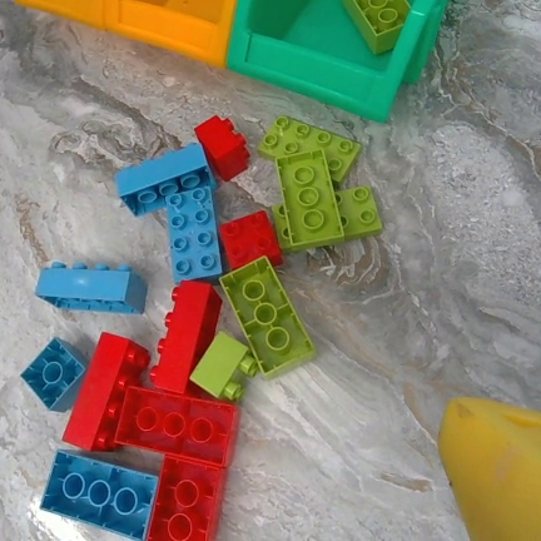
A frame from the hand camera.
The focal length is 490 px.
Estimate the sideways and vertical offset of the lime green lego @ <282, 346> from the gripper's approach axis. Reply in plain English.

The alignment correction needed for the lime green lego @ <282, 346> in the gripper's frame is 4 cm right and 10 cm down.

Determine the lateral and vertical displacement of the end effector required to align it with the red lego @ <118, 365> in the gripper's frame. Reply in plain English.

Aligning the claw with the red lego @ <118, 365> in the gripper's own frame takes 5 cm left and 11 cm down.

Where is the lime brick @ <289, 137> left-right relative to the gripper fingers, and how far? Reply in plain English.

The sideways correction needed to align the end effector with the lime brick @ <289, 137> is 6 cm right.

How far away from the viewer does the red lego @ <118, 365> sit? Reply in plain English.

The range from the camera to the red lego @ <118, 365> is 28 cm.

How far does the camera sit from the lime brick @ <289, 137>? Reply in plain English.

Relative to the camera, the lime brick @ <289, 137> sits at a depth of 34 cm.

